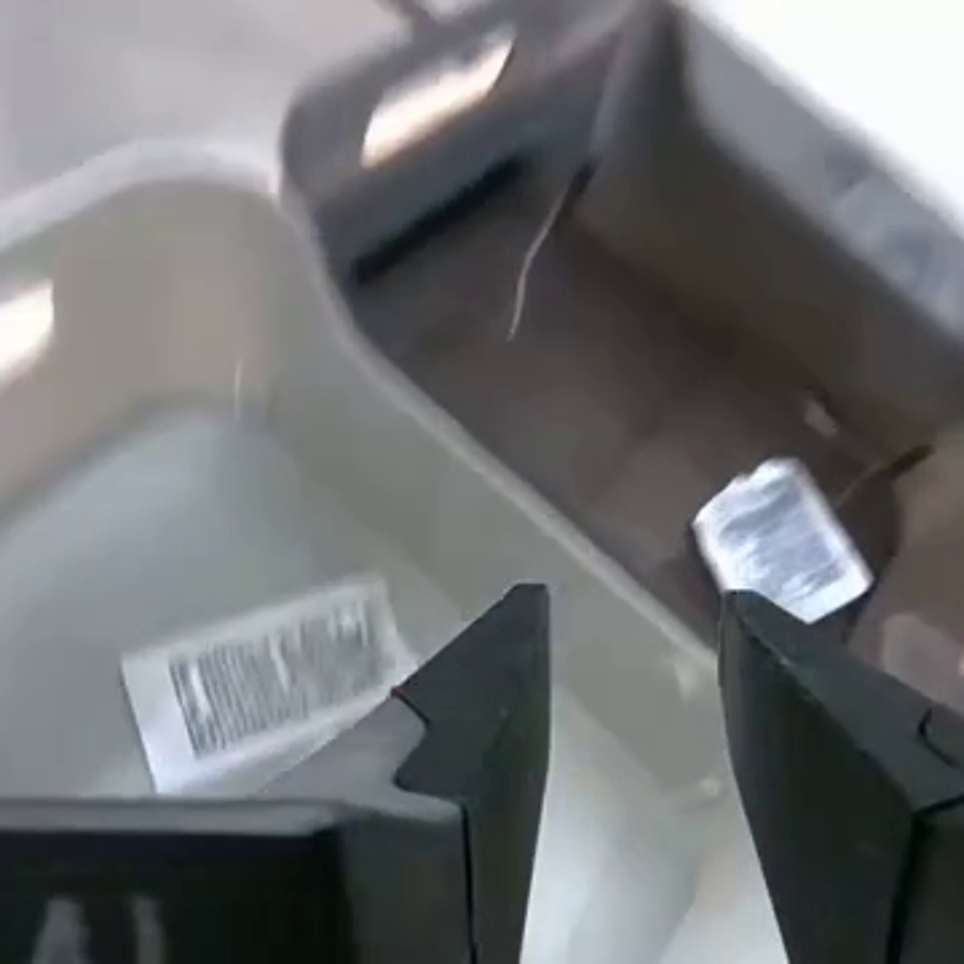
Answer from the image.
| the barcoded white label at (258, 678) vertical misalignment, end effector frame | down 5.2 centimetres |
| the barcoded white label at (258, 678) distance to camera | 19.6 centimetres |
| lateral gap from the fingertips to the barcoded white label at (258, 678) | left 8.2 centimetres |
